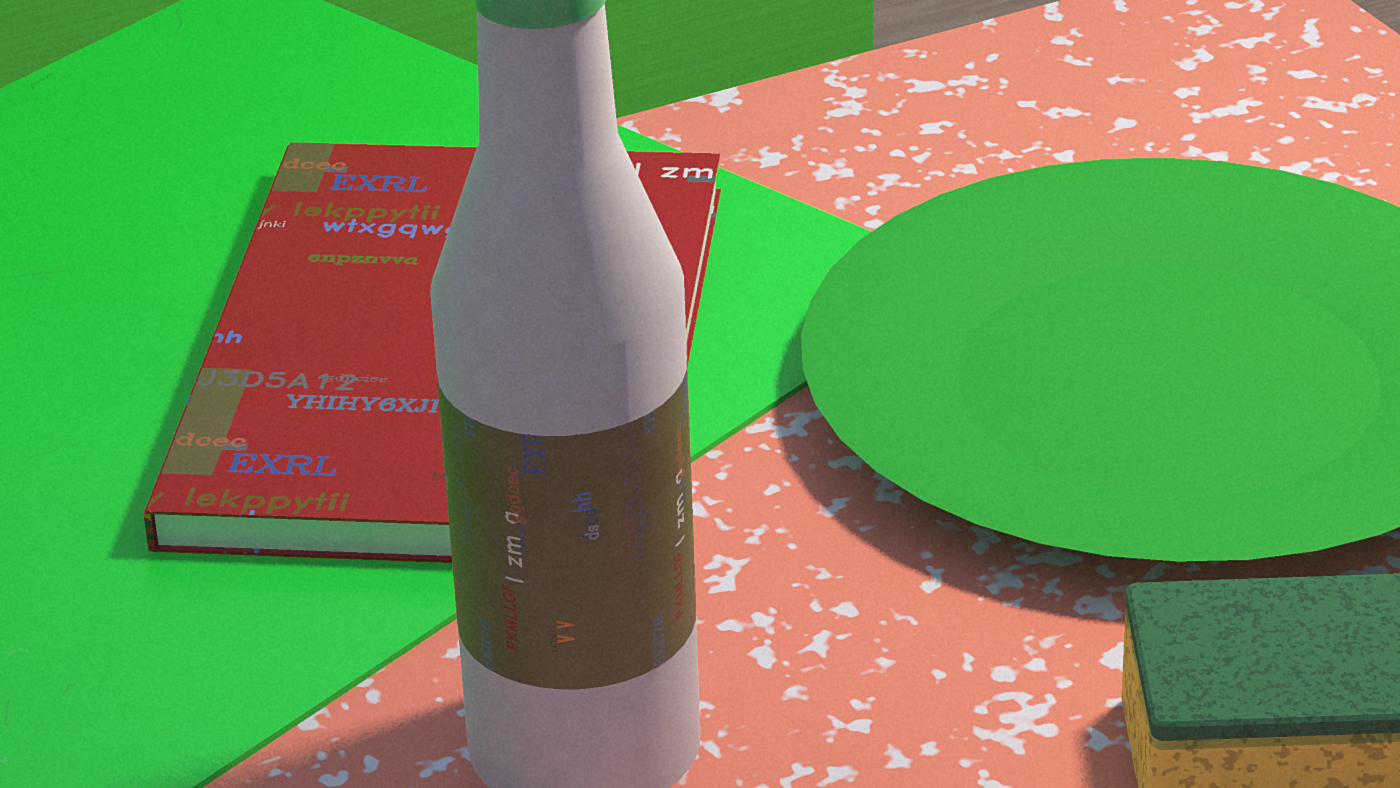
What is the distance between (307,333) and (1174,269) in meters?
0.263

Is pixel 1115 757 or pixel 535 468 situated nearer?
pixel 535 468

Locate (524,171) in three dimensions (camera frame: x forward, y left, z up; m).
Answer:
(0.830, 0.040, 0.050)

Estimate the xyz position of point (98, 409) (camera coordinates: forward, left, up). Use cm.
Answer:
(107.1, 17.6, -0.5)

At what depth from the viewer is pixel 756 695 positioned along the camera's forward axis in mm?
954

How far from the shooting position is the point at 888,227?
1113 mm

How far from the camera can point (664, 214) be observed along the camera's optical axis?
112.7 cm

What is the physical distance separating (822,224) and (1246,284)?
13.5cm

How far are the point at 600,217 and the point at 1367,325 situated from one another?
328 mm

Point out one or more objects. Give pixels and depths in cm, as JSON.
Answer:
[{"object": "plate", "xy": [1127, 357], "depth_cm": 107.1}]

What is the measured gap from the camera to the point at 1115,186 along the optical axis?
113.4 cm

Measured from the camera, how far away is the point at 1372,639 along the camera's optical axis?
2.969 feet

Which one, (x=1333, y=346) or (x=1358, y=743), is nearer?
(x=1358, y=743)

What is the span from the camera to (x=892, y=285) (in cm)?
109.2

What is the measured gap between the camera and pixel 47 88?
1234mm

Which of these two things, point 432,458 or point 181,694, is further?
point 432,458

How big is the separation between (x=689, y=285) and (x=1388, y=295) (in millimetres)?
208

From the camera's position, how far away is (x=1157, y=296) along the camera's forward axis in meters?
1.098
